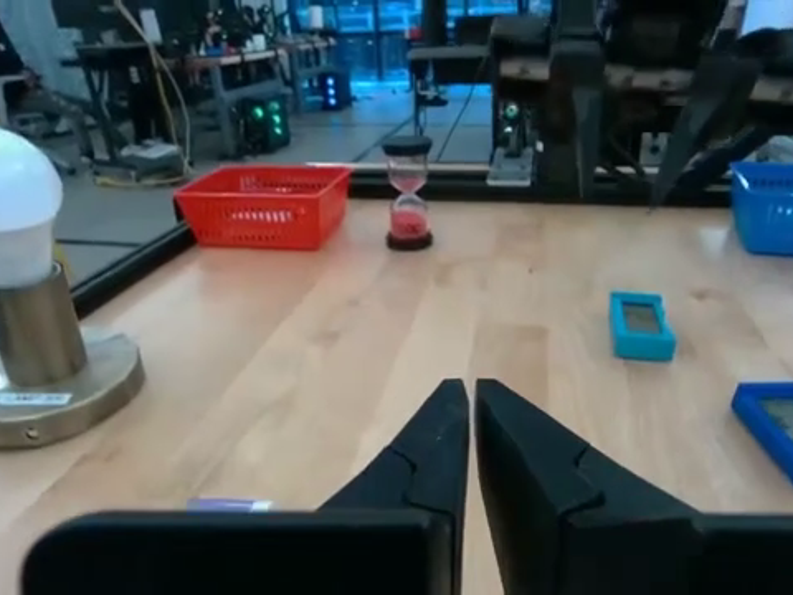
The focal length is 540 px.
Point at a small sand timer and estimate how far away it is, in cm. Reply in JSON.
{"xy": [405, 149], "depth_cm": 47.2}
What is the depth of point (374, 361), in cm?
34.6
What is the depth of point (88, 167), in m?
3.956
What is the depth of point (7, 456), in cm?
27.7
